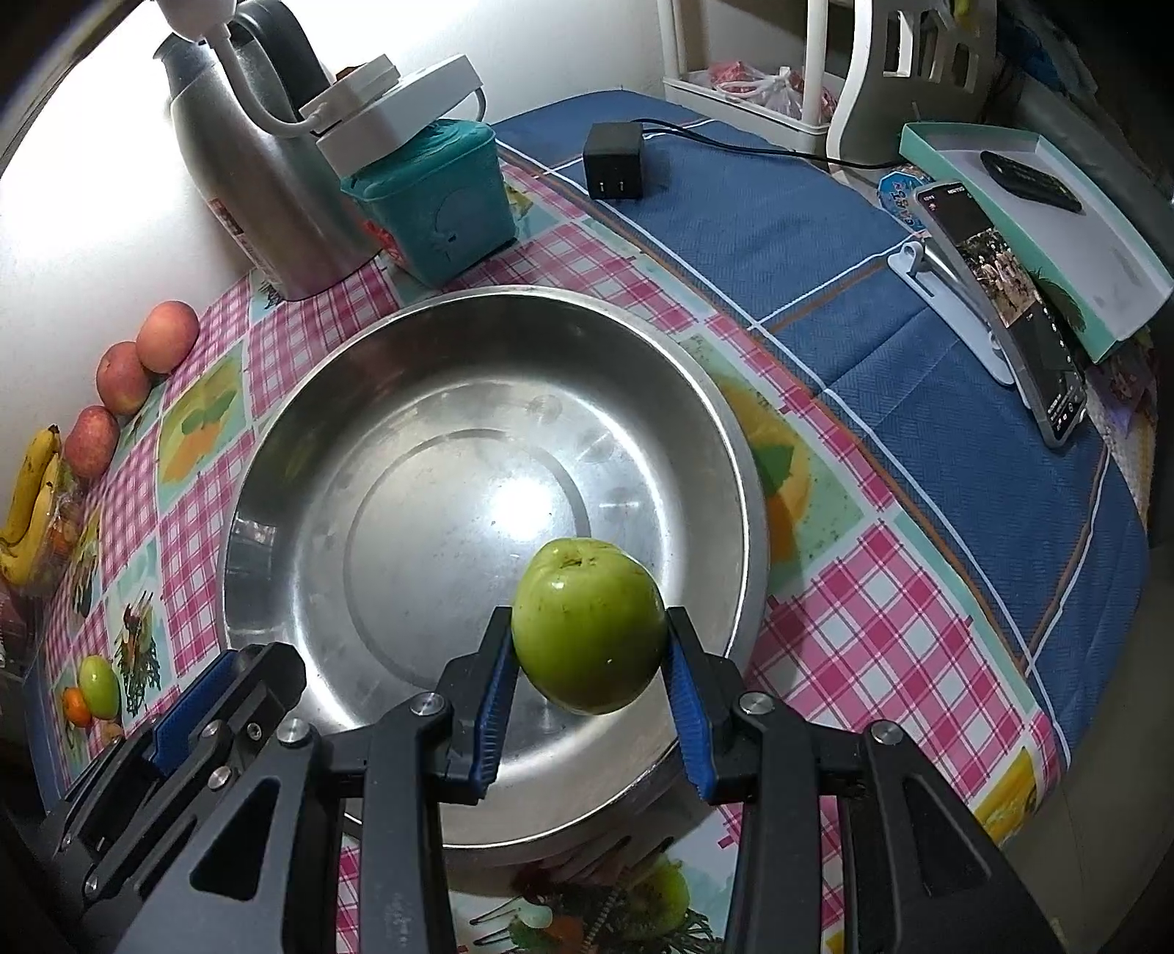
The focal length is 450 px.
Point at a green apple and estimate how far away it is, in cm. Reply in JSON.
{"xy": [588, 610], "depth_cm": 9.2}
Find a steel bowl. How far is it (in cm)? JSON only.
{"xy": [483, 425], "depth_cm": 20.0}
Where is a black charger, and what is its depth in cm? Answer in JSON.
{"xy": [613, 150], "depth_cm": 22.0}
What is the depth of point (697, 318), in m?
0.206
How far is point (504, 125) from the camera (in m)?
0.341
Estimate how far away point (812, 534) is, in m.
0.161
